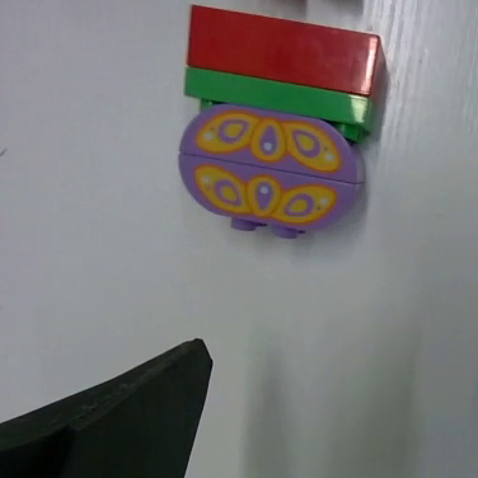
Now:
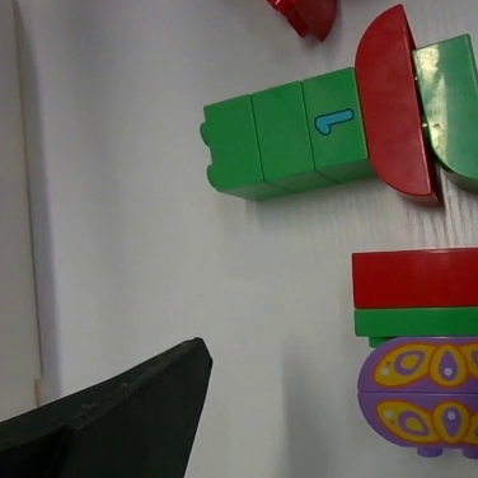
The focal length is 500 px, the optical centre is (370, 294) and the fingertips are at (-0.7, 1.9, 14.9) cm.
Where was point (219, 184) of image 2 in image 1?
out of view
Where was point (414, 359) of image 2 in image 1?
[237, 128]
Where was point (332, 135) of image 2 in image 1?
out of view
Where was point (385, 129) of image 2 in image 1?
out of view
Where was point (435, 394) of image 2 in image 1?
[252, 167]
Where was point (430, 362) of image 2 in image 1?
[252, 134]
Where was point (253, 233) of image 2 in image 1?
out of view
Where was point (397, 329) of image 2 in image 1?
[225, 95]
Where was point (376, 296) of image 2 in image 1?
[210, 57]
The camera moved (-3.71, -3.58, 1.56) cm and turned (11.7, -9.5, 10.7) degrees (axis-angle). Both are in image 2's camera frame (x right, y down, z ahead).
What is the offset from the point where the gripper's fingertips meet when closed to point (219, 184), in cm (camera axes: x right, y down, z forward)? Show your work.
Match in image 1: out of view, so can't triangulate
Depth ≈ 18.0 cm
Right of the camera = (x - centre x) * depth / focal length = (219 - 370) * 18.0 / 500 = -5.4 cm
Down from the camera = (y - centre y) * depth / focal length = (184 - 294) * 18.0 / 500 = -4.0 cm
From the fingertips = (right, down, depth) - fingertips = (-5.4, -4.0, 18.0) - (-0.7, 1.9, 14.9) = (-4.7, -5.9, 3.1) cm
Between the fingers? no
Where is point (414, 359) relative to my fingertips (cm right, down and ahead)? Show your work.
Match in image 1: (237, 128)
Lens distortion: small
Without the rotation = (237, 128) rotated by (-11.7, 9.5, -10.7) degrees = (309, 256)
Parallax in x = 309 - 414 = -105 px
Pixels from centre = 309 - 370 = -61 px
Depth = (focal length * move right - pixels from centre * move ahead) / parallax = (500 * (-3.71) - (-61) * 1.56) / (-105) = (-1855 - (-95.16)) / (-105) = -1759.84 / (-105) = 16.8 cm
Right of the camera = (x - centre x) * depth / focal length = (414 - 370) * 16.8 / 500 = 1.5 cm
Down from the camera = (y - centre y) * depth / focal length = (359 - 294) * 16.8 / 500 = 2.2 cm
From the fingertips = (right, down, depth) - fingertips = (1.5, 2.2, 16.8) - (-0.7, 1.9, 14.9) = (2.2, 0.3, 1.9) cm
Between the fingers? maybe
